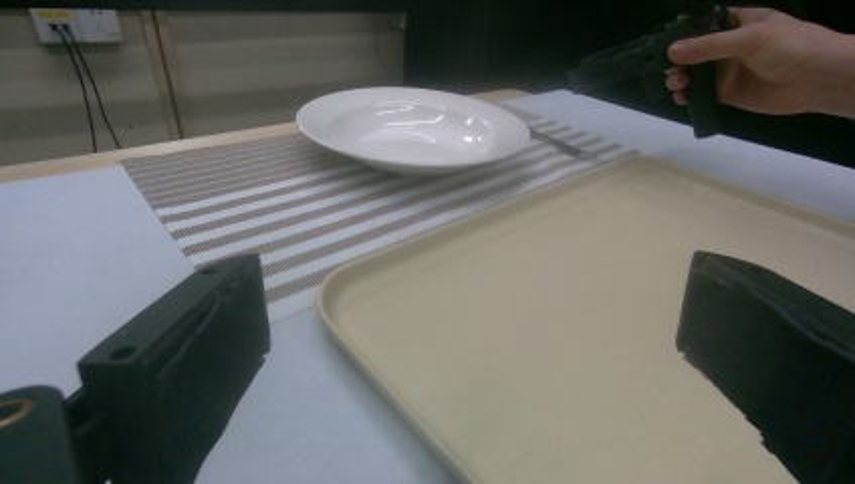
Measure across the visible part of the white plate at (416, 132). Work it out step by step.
Actual span ~ 20.2 cm
Edge pixels: (303, 130), (527, 130)
Apparent span = 527 - 303 = 224 px
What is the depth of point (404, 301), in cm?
23.8
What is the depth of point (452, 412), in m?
0.182
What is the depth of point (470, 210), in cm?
33.6
